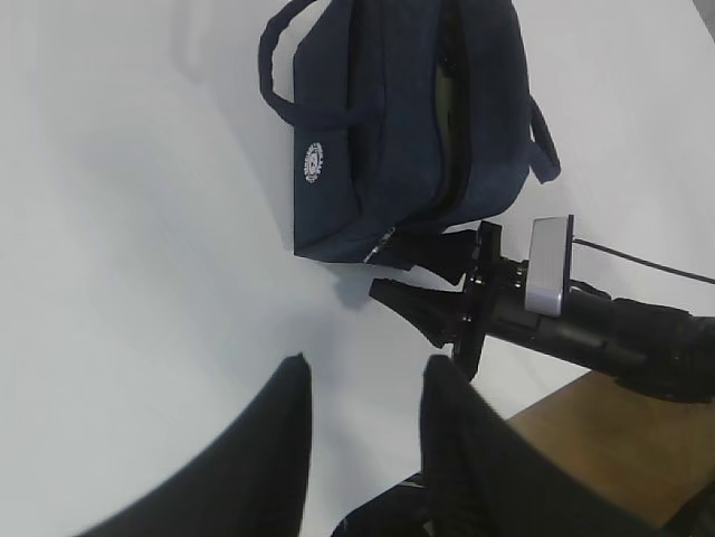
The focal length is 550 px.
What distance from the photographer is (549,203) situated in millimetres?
593

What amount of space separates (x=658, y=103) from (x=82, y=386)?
675 mm

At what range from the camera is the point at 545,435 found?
57.0 centimetres

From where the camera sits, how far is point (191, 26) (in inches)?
19.41

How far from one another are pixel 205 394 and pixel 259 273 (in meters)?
0.111

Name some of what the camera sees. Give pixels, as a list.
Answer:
- white round logo (314, 160)

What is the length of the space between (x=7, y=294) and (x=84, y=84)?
0.583ft

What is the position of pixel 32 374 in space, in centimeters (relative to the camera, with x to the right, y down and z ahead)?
(-24.7, 9.4, 42.2)

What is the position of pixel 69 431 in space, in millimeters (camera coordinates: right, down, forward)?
(-218, 137, 421)

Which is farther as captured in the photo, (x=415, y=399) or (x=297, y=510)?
(x=415, y=399)

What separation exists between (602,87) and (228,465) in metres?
0.661

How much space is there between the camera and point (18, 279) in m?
0.426

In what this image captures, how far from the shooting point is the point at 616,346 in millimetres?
334

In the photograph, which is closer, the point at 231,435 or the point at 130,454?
the point at 231,435

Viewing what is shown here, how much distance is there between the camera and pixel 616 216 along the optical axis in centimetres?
62.2

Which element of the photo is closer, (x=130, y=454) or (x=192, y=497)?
(x=192, y=497)

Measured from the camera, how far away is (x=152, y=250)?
0.460 m

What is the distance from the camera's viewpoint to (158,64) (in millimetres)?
477
